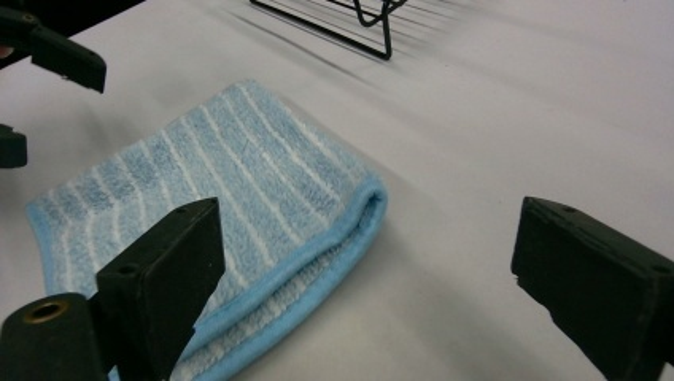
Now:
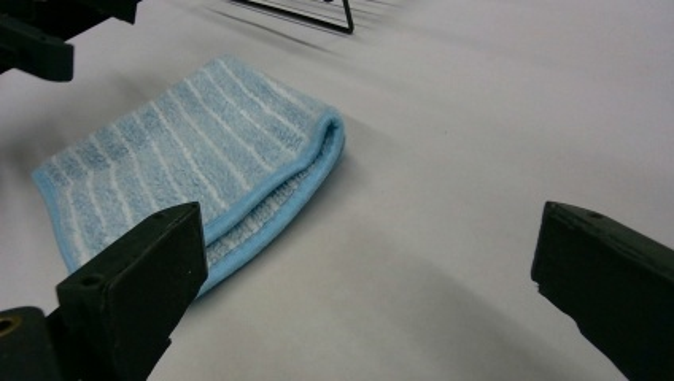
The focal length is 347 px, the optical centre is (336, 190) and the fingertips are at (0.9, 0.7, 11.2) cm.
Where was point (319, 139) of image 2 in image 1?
[358, 212]
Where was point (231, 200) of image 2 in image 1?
[250, 276]
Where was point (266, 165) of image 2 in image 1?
[292, 234]
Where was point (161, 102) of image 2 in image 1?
[173, 132]
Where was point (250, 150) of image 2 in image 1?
[274, 210]
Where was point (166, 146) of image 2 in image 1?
[176, 189]
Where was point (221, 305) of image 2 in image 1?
out of view
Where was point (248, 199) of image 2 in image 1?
[271, 278]
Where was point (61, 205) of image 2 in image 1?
[55, 253]
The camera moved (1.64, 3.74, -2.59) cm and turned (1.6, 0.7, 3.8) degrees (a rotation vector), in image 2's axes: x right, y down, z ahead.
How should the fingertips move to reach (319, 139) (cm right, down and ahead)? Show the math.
In image 1: (358, 212)
Lens distortion: small
With the camera's turn undone = (358, 212) rotated by (-1.6, -0.7, -3.8) degrees = (356, 220)
Disparity in y = 220 − 139 = 81 px
Pixels from centre = 220 − 190 = 30 px
Depth = (focal length × move down − pixels from centre × move ahead) / disparity = (347 × 3.74 − 30 × (-2.59)) / 81 = (1297.78 − (-77.7)) / 81 = 1375.48 / 81 = 17.0 cm
Right of the camera = (x − centre x) × depth / focal length = (319 − 336) × 17.0 / 347 = -0.8 cm
Down from the camera = (y − centre y) × depth / focal length = (139 − 190) × 17.0 / 347 = -2.5 cm
From the fingertips = (right, down, depth) − fingertips = (-0.8, -2.5, 17.0) − (0.9, 0.7, 11.2) = (-1.7, -3.2, 5.8) cm
Would closing now pinch that exact spot? no
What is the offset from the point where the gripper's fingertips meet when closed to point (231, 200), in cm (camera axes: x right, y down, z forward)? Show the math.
In image 1: (250, 276)
Lens distortion: small
With the camera's turn undone = (250, 276) rotated by (-1.6, -0.7, -3.8) degrees = (251, 292)
Disparity in y = 292 − 200 = 92 px
Pixels from centre = 292 − 190 = 102 px
Depth = (focal length × move down − pixels from centre × move ahead) / disparity = (347 × 3.74 − 102 × (-2.59)) / 92 = (1297.78 − (-264.18)) / 92 = 1561.96 / 92 = 17.0 cm
Right of the camera = (x − centre x) × depth / focal length = (231 − 336) × 17.0 / 347 = -5.1 cm
Down from the camera = (y − centre y) × depth / focal length = (200 − 190) × 17.0 / 347 = 0.5 cm
From the fingertips = (right, down, depth) − fingertips = (-5.1, 0.5, 17.0) − (0.9, 0.7, 11.2) = (-6.0, -0.2, 5.8) cm
Would closing now pinch that exact spot? no
